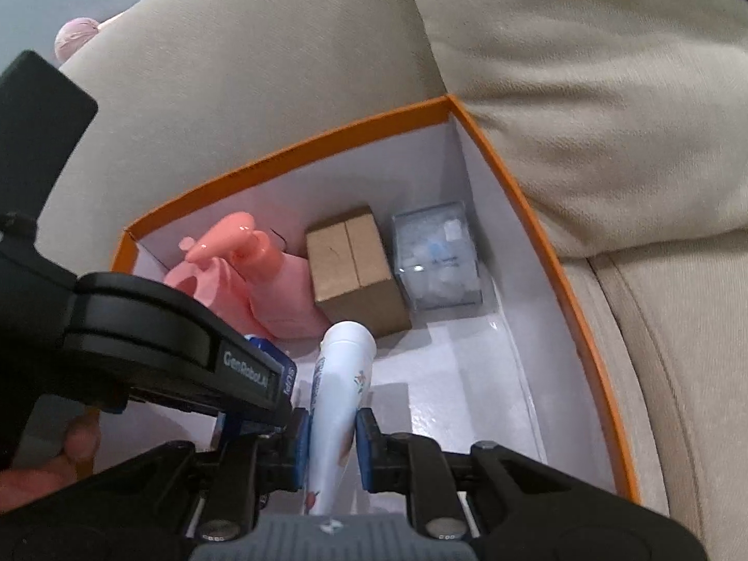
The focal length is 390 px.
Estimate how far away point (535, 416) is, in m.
0.190
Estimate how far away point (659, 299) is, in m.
0.193
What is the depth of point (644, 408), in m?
0.171
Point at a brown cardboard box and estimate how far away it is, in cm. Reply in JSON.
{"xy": [356, 286], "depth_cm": 20.7}
